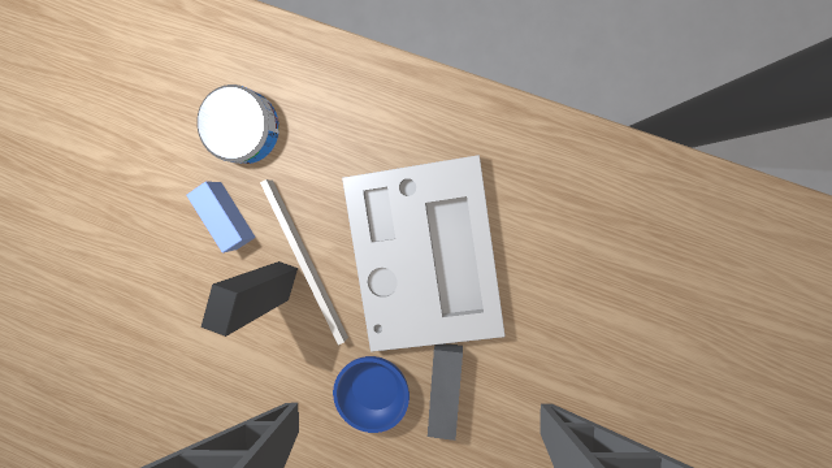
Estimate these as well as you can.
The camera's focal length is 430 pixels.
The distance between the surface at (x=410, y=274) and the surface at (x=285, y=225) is 15.5cm.
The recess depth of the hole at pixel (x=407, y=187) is 1.1cm.
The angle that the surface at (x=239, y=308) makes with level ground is 89°.
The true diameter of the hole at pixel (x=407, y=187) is 1.9cm.
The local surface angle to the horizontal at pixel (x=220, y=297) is 1°.
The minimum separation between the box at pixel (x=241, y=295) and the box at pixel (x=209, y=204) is 4.0cm.
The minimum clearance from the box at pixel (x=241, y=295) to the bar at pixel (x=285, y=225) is 1.0cm.
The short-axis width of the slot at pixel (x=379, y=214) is 2.8cm.
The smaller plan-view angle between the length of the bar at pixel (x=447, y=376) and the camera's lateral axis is 86°.
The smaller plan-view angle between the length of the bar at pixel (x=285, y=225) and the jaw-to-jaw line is 65°.
